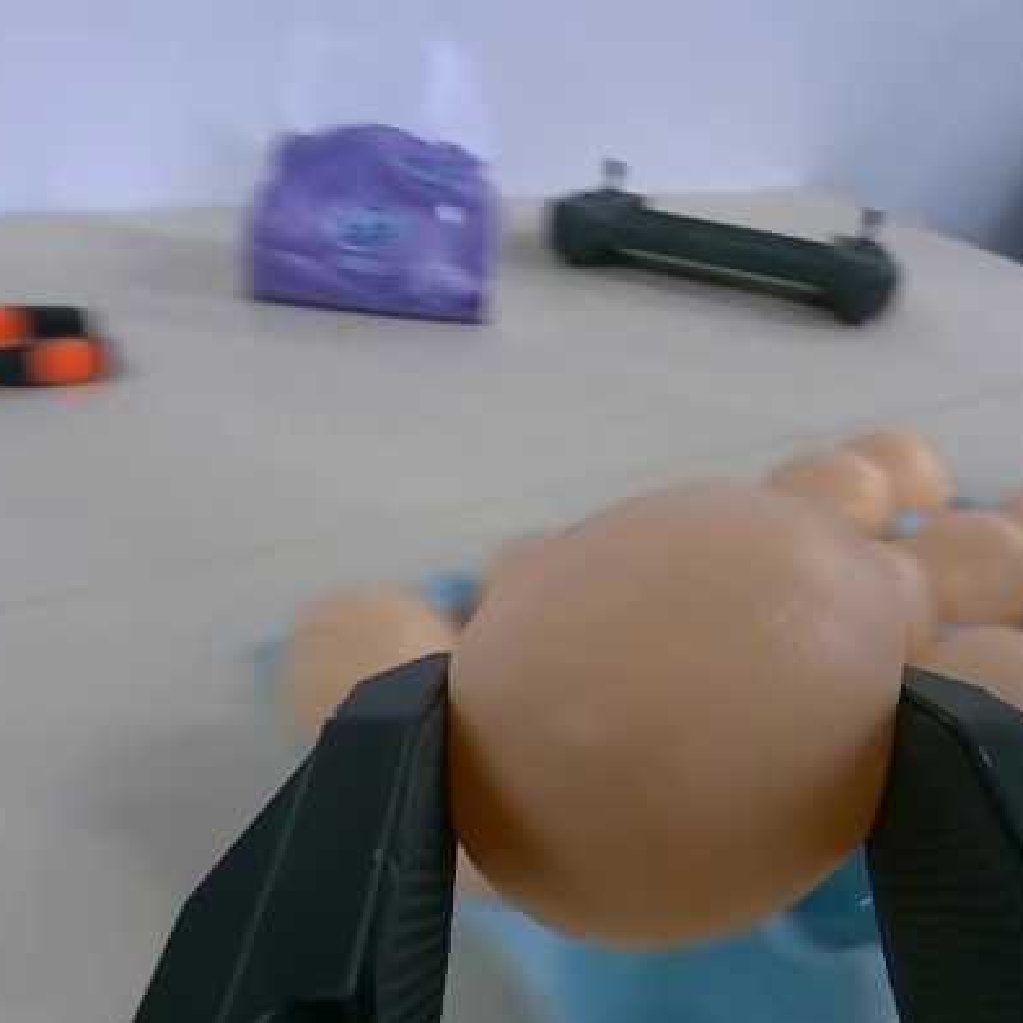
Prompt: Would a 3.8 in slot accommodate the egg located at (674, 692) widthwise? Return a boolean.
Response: True

